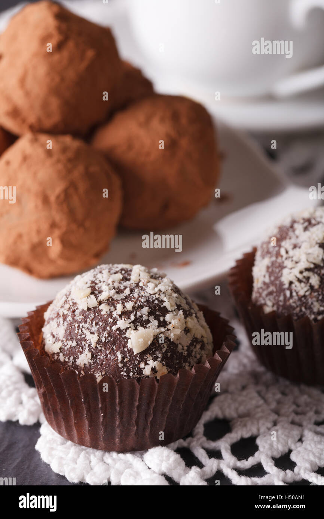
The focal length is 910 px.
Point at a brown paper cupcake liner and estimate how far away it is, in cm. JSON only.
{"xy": [124, 398], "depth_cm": 17.5}
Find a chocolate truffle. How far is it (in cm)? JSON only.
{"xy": [125, 325], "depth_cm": 17.7}
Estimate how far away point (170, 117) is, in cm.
23.7
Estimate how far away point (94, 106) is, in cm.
23.3
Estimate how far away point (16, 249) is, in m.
0.217
